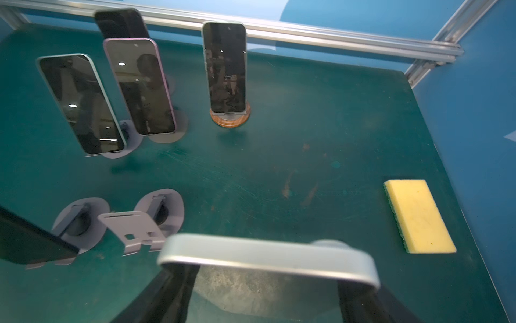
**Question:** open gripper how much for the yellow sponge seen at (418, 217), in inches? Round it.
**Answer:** 3in.

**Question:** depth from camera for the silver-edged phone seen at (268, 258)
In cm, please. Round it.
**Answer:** 5cm.

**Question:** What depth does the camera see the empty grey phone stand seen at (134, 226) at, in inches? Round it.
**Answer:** 9in.

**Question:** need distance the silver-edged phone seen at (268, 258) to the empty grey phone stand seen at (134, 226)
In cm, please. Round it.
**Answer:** 26cm.

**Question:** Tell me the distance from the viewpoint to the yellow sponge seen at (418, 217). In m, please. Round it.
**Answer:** 0.31m.

